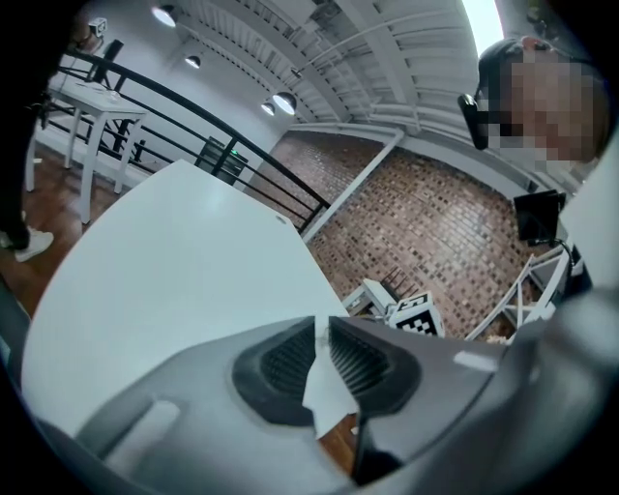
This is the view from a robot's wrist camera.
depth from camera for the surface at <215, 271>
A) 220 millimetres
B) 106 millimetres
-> A)
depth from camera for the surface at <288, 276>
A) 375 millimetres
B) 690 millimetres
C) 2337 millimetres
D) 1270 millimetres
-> A)
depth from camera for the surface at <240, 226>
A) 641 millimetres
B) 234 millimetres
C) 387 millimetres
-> C)
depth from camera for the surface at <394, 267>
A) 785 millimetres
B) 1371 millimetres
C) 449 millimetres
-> B)
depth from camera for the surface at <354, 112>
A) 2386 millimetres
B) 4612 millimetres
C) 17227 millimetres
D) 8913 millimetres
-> A)
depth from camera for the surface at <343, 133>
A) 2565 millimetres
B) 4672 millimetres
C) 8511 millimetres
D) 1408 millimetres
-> A)
